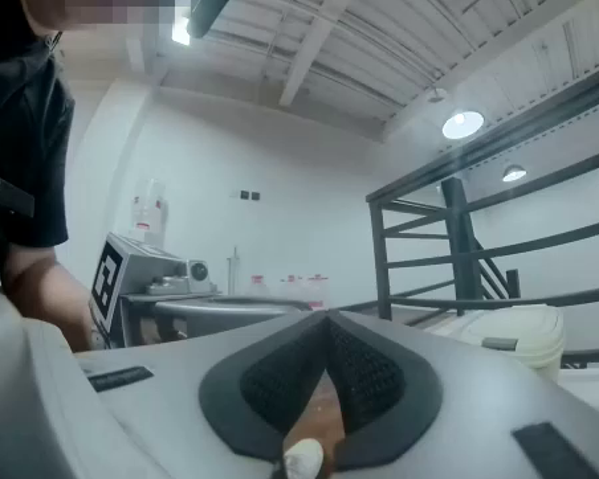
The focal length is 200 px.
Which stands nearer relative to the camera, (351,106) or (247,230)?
(247,230)

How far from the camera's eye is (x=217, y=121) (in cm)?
244.0

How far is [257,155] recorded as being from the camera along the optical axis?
2.579 metres

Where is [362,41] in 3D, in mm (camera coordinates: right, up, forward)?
(737, 2531, 1753)

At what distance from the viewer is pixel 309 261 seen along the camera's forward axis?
8.280 ft

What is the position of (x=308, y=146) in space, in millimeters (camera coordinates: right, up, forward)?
(107, 1414, 2845)

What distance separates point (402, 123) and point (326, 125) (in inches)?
55.21

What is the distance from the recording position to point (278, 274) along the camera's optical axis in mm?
2388

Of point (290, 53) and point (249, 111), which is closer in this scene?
point (290, 53)

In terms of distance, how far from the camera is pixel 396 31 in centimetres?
149.3

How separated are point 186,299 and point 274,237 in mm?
2320

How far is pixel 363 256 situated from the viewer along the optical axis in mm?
2783

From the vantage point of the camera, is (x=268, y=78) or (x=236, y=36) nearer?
(x=236, y=36)

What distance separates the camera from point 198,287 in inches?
7.11

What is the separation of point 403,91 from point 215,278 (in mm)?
3892

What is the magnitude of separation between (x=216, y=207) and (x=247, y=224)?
0.418m

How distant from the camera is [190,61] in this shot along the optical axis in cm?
211.2
